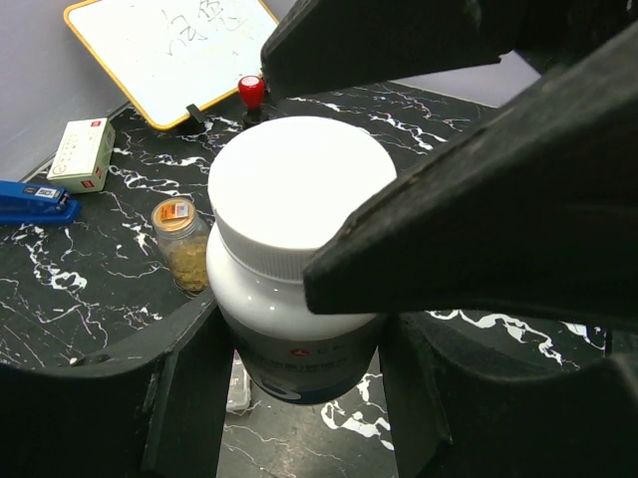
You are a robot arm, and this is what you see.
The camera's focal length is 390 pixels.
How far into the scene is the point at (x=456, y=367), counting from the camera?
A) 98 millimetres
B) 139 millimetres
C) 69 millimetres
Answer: C
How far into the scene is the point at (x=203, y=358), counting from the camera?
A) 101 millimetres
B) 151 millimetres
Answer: A
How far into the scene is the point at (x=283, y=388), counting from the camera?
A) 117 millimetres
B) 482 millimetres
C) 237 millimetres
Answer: A
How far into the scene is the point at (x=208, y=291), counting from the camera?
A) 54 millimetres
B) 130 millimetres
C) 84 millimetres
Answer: B
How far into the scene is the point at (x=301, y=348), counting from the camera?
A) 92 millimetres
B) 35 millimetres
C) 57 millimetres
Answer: A
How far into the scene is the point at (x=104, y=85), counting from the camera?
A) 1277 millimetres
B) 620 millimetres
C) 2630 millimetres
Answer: B
